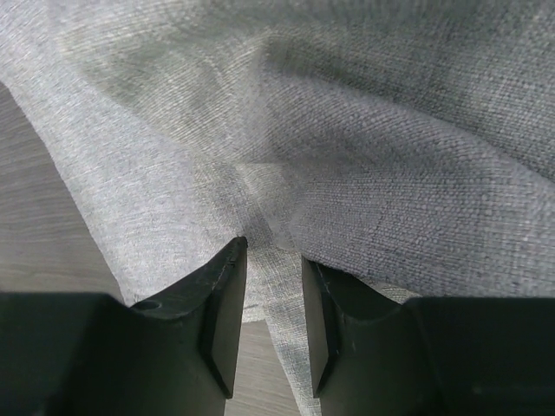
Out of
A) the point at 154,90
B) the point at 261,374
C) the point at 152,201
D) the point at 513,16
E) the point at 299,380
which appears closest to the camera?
the point at 513,16

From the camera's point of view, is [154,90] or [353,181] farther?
[154,90]

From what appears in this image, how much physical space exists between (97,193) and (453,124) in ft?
0.674

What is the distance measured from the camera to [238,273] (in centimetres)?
11.5

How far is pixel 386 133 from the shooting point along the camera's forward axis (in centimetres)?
9.7

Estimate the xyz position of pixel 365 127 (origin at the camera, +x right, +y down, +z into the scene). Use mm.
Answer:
(25, -23, 99)

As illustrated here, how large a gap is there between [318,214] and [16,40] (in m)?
0.200

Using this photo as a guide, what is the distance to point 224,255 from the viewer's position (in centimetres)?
12.0

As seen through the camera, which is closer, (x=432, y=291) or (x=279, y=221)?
(x=432, y=291)

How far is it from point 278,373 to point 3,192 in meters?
0.270

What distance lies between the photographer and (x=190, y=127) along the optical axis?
13.7cm

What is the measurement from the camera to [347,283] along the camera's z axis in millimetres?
95

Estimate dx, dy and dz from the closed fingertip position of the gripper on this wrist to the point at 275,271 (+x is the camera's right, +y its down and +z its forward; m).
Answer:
(0.001, 0.013, 0.016)

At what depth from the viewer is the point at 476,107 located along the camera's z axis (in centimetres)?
10.3

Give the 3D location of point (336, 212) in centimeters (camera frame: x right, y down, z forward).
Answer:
(1.9, 0.2, 11.3)

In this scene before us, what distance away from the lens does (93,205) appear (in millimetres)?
225

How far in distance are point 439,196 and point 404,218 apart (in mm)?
11

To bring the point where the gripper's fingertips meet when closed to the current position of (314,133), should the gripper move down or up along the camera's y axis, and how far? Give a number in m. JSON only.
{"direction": "up", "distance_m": 0.041}

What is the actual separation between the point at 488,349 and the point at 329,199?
0.086 meters

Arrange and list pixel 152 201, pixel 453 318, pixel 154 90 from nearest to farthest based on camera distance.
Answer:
pixel 453 318 < pixel 154 90 < pixel 152 201

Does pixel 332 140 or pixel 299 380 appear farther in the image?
pixel 299 380

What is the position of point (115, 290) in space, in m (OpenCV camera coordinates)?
(-0.127, 0.065, 0.263)

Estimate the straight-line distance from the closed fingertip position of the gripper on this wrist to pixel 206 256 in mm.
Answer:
53

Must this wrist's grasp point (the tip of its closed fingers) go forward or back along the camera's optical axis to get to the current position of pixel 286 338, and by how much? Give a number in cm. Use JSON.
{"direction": "forward", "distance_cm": 2.3}

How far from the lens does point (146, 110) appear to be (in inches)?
5.47

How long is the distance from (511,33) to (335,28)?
0.160 ft

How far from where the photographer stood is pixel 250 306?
19.0cm
